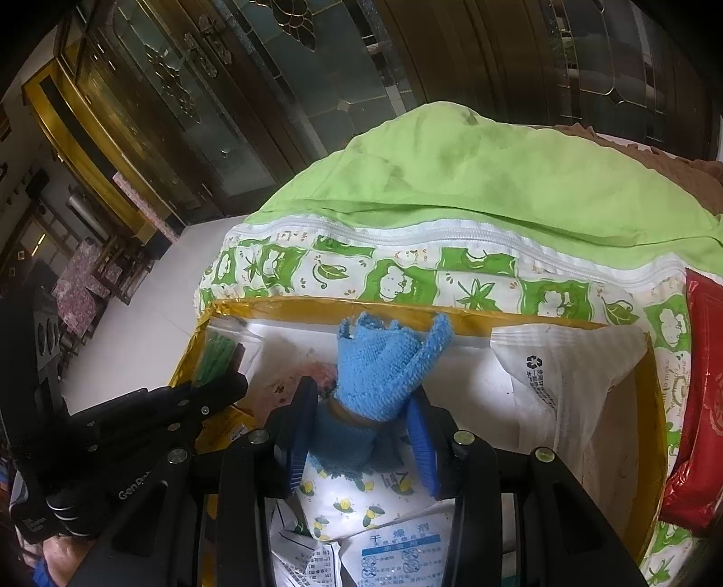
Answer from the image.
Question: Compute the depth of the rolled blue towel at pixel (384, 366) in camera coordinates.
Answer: 100 mm

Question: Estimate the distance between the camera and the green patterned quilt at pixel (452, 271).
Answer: 150 mm

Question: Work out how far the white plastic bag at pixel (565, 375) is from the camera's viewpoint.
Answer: 76 mm

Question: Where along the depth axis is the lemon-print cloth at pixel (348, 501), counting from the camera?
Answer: 109 mm

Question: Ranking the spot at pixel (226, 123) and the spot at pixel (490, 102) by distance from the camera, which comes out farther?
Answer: The spot at pixel (226, 123)

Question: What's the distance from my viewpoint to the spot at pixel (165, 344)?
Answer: 1221 mm

